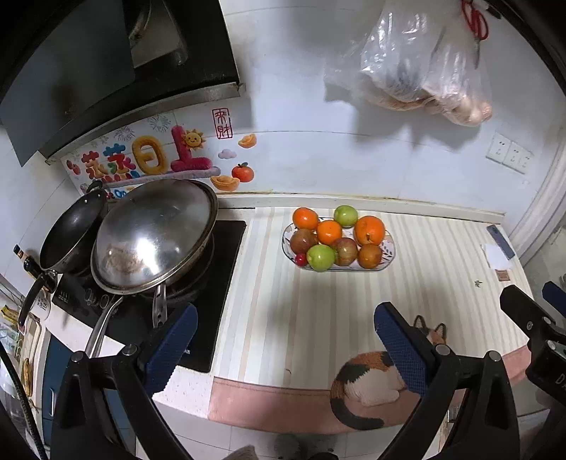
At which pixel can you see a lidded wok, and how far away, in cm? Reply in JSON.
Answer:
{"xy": [156, 237], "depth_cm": 34.3}

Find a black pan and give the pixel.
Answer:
[71, 235]

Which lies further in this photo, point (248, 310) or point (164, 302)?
point (248, 310)

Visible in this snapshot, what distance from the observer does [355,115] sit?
0.408 metres

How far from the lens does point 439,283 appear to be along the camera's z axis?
1.432 ft

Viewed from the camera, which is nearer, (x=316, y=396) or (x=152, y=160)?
(x=316, y=396)

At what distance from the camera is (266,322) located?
1.364 feet

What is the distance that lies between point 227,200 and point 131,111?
1.247 ft

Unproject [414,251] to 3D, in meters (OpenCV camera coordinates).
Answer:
(0.347, 0.031, 0.505)

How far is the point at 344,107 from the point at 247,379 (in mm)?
587

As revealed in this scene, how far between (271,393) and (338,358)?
141 millimetres

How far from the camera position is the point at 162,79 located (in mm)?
280

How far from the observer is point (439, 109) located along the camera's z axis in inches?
10.56

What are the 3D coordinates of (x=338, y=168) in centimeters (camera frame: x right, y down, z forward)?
(13.8, -18.5, 52.6)

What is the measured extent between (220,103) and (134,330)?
567 millimetres

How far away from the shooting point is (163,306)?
25.2 centimetres

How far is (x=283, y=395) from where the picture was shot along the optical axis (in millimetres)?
319

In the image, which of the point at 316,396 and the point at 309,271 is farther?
the point at 309,271

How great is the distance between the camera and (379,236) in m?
0.460
